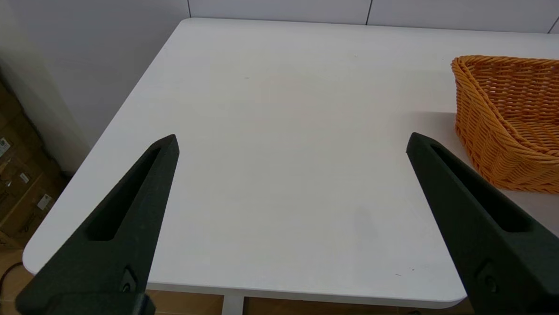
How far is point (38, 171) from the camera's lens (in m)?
1.082

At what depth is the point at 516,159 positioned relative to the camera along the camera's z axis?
0.298 m

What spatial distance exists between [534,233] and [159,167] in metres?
0.103

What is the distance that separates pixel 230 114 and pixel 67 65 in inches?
25.42

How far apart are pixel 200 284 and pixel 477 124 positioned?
1.121 feet

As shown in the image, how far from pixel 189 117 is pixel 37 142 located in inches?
37.47

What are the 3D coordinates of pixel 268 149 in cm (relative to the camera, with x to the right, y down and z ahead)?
(-1.5, -1.0, 39.4)

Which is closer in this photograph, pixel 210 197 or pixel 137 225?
pixel 137 225

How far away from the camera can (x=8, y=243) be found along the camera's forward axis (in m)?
1.037

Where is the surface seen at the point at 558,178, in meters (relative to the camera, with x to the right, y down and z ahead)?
(0.294, 0.022, 0.324)

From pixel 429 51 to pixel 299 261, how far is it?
0.531 meters

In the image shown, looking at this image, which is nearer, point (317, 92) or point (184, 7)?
point (317, 92)

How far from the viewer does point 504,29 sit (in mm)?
690

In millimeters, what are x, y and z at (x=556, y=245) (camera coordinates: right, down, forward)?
(63, 20, 70)

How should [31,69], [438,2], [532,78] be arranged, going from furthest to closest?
[31,69], [438,2], [532,78]

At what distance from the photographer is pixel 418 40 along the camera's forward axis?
647 mm

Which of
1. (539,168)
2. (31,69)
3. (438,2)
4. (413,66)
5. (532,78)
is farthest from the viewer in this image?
(31,69)

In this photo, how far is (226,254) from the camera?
29.0 centimetres

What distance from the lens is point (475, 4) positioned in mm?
649

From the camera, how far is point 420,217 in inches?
13.10

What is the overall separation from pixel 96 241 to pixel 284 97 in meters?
0.422

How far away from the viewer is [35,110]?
94.1 centimetres

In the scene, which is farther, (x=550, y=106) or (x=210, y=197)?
(x=550, y=106)
